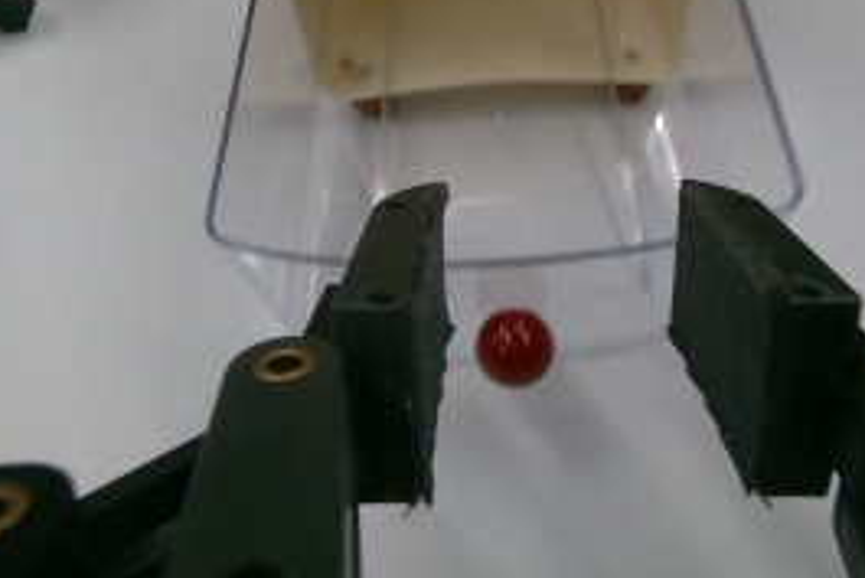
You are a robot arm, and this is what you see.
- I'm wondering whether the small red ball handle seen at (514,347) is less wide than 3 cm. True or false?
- true
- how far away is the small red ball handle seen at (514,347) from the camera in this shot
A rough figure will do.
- 14 cm
